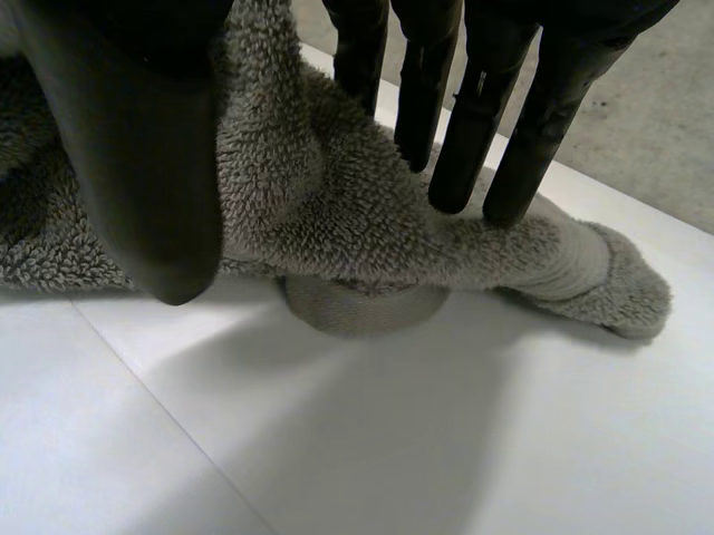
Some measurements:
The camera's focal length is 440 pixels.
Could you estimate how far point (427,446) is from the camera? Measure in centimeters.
13.0 centimeters or so.
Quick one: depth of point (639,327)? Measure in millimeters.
Maybe 199 millimeters.
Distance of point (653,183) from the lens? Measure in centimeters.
Depth: 49.0 centimeters.
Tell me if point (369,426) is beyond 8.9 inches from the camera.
no
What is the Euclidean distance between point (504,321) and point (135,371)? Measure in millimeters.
Straight line: 143 millimeters.
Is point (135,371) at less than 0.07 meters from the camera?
no
